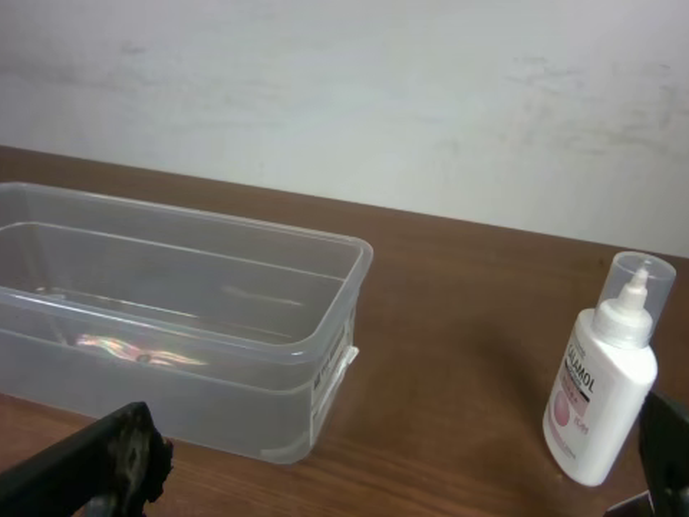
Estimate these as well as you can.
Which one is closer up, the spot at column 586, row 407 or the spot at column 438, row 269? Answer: The spot at column 586, row 407 is the nearer one.
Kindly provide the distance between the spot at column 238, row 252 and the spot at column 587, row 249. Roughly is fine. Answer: roughly 42 cm
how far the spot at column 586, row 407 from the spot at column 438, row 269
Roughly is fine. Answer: ~26 cm
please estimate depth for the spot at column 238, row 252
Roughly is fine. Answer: That's 38 cm.
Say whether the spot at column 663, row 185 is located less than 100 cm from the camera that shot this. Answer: yep
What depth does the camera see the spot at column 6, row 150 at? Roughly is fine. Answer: It's about 79 cm away.
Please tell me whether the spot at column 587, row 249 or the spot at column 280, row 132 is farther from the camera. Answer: That's the spot at column 280, row 132.
